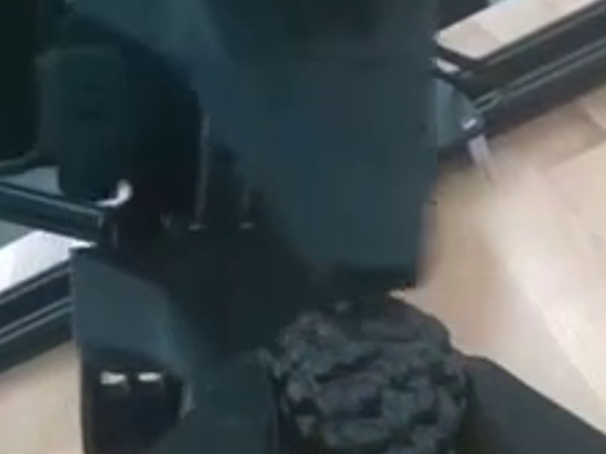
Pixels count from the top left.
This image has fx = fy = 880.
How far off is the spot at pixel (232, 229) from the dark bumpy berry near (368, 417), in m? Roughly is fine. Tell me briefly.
Around 0.08m.
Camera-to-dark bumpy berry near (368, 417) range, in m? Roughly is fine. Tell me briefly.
0.09m.
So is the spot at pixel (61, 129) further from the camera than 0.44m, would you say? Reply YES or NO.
NO
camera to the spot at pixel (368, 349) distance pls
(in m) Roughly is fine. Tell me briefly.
Approximately 0.09m.
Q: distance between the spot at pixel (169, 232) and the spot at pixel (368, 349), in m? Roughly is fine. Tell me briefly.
0.09m
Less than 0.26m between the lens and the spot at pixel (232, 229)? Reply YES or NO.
YES
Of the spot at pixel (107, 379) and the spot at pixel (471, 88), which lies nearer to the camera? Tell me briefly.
The nearer one is the spot at pixel (107, 379).
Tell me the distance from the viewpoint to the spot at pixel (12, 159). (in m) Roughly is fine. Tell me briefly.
0.19m, roughly.
